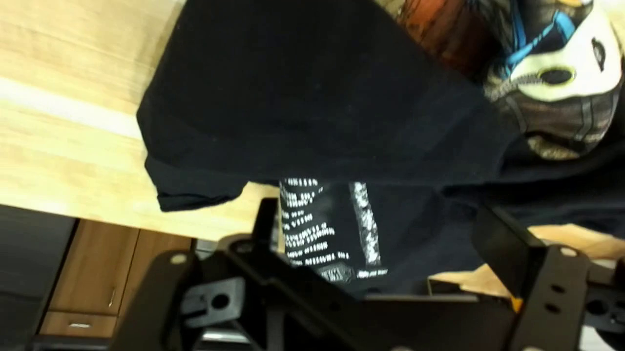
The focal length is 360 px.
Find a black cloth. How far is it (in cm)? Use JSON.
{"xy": [298, 91], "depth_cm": 16.9}
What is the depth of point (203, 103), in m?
0.176
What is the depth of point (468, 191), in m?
0.259
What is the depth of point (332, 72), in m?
0.165
